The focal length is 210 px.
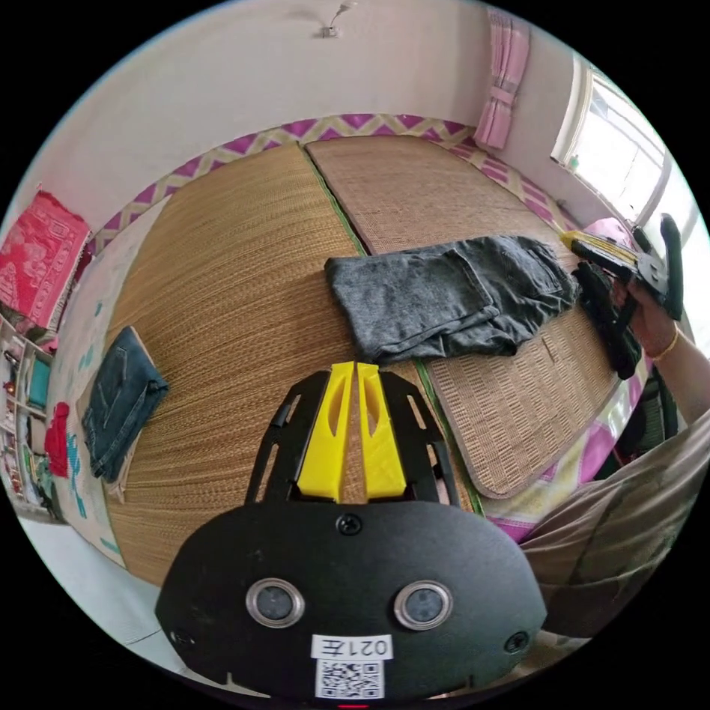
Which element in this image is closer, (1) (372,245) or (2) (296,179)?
(1) (372,245)

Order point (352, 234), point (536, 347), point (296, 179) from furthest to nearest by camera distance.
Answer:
point (296, 179) > point (352, 234) > point (536, 347)

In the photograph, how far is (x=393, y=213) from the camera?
726mm

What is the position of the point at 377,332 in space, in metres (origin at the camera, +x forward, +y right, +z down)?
(0.473, 0.052, -0.050)

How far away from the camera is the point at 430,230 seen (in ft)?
2.258

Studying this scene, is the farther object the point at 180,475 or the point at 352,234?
the point at 352,234

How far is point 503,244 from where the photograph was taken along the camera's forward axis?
0.599m

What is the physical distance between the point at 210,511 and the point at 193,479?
9.0 centimetres

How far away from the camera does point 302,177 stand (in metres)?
0.888

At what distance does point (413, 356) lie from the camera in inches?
18.17

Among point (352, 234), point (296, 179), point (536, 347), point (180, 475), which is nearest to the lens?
point (180, 475)

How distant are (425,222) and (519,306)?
47.7 cm

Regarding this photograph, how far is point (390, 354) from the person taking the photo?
46.0 centimetres

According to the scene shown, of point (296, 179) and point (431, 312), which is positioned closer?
point (431, 312)

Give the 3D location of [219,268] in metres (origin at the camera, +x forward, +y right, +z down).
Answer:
(0.626, -0.483, -0.311)

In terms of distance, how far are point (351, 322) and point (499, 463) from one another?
1.580ft

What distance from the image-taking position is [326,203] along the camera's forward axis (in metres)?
0.751

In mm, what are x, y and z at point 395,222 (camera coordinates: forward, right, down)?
(699, 152, -497)

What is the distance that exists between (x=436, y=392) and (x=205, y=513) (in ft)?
2.081

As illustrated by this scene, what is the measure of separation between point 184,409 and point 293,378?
1.079 ft

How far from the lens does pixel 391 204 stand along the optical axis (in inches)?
29.98

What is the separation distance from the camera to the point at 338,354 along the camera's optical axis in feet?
1.570

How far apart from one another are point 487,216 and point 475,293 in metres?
0.624
